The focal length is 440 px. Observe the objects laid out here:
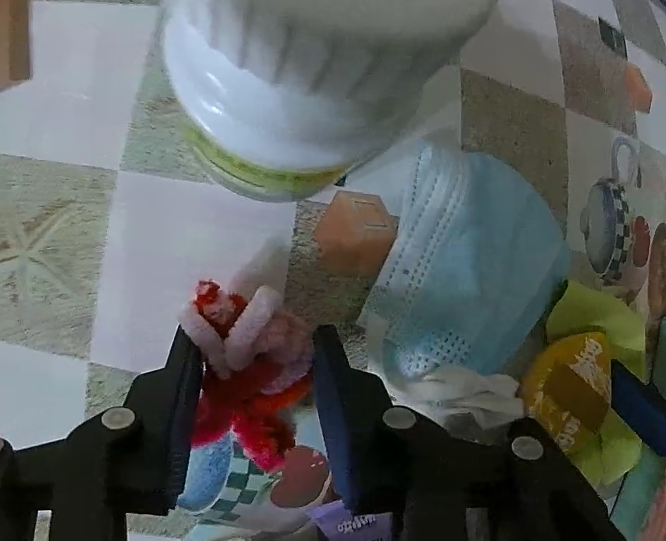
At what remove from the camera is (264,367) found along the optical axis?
0.379 ft

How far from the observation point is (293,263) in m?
0.147

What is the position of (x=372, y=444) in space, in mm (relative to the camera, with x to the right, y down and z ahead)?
(9, 35, 83)

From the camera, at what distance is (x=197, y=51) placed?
6.3cm

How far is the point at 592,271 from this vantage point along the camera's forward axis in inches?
7.22

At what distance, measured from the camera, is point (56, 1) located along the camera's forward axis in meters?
0.121

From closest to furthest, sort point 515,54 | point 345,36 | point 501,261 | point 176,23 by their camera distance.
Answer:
point 345,36 < point 176,23 < point 501,261 < point 515,54

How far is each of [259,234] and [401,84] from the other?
92 mm

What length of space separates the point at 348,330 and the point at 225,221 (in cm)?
5.7

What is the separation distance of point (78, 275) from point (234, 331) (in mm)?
62

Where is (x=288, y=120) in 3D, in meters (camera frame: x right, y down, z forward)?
(-0.007, -0.026, 0.071)

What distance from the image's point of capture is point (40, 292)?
123 mm

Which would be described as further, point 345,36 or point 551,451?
point 551,451

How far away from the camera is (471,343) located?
5.53 inches

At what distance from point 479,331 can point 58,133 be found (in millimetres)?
162

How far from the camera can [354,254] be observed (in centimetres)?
15.3

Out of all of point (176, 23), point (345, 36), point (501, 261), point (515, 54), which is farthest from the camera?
point (515, 54)

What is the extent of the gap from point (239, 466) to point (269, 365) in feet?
0.176

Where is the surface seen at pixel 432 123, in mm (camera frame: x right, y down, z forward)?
(41, -57, 161)

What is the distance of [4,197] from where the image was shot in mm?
118

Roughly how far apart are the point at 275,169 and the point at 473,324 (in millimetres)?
88

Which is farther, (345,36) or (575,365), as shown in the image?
(575,365)

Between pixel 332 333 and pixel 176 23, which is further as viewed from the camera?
pixel 332 333
